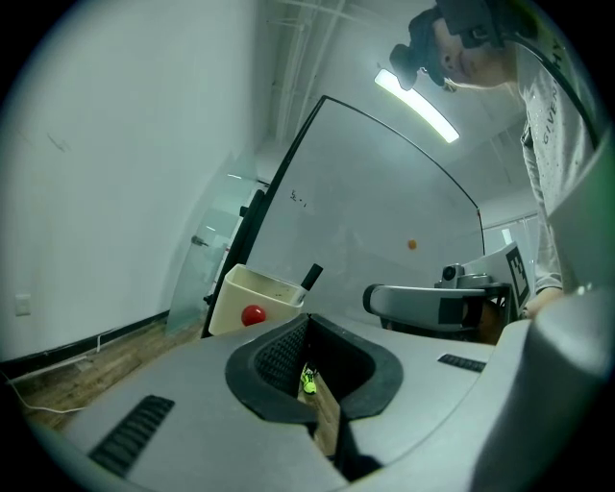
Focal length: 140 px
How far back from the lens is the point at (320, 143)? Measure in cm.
40.6
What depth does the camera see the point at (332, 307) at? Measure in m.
0.321
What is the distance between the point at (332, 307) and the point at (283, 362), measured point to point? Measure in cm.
26.8
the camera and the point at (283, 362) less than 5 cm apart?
nope
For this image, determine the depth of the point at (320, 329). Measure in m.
0.091
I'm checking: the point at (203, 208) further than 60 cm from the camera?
yep
